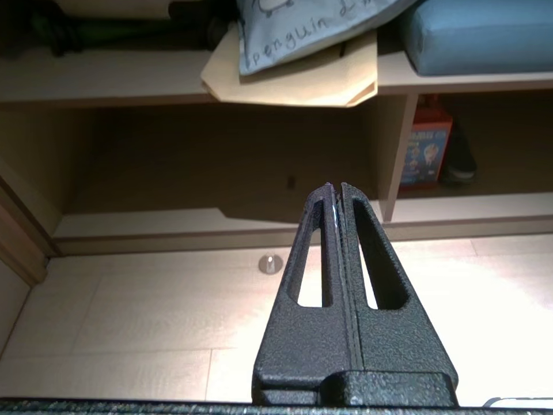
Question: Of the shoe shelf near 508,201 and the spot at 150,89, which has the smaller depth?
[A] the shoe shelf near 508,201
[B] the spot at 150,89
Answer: [B] the spot at 150,89

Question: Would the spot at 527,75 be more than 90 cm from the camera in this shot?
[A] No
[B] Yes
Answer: [A] No

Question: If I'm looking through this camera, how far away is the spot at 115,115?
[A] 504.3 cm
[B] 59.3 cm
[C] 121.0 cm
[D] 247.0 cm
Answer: [C] 121.0 cm

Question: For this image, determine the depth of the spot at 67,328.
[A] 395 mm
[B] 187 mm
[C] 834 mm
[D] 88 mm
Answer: [C] 834 mm

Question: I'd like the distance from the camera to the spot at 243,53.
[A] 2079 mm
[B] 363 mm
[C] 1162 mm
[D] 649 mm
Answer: [D] 649 mm

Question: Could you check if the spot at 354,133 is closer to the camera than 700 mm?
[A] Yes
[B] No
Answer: [B] No

